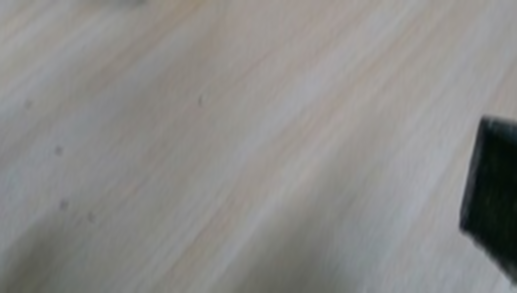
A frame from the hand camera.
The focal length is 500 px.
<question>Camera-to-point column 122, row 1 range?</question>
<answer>141 mm.</answer>
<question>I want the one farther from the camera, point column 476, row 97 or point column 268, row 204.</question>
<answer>Point column 476, row 97.</answer>
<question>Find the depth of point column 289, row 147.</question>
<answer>135 mm.</answer>
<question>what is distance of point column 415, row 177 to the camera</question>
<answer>141 mm.</answer>
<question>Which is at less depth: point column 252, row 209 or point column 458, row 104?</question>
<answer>Point column 252, row 209.</answer>
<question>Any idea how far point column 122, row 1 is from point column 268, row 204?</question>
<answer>73 mm.</answer>
